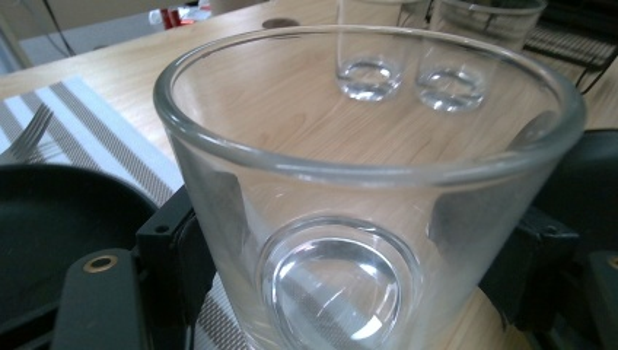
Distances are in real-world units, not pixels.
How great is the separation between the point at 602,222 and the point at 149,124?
0.992 feet

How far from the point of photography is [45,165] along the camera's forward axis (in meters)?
0.172

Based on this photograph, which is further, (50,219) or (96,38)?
(96,38)

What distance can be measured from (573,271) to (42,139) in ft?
0.995

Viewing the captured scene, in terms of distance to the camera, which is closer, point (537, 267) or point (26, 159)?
point (537, 267)

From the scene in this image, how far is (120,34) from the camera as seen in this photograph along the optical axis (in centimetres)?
194.9

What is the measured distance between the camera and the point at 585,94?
0.964ft

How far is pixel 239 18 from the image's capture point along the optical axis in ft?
1.380

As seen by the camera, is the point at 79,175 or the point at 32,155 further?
the point at 32,155

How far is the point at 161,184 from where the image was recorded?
0.664 feet

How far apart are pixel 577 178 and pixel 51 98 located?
39.6cm

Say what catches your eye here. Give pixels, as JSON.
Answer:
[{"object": "tumbler", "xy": [350, 190]}]

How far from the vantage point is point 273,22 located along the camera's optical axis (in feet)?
1.351

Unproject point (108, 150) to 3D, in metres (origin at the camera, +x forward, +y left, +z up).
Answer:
(0.224, 0.142, 0.017)

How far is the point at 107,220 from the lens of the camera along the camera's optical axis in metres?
0.160

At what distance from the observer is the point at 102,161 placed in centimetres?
21.7

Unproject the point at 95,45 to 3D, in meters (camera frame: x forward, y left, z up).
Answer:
(1.785, 1.211, 0.733)
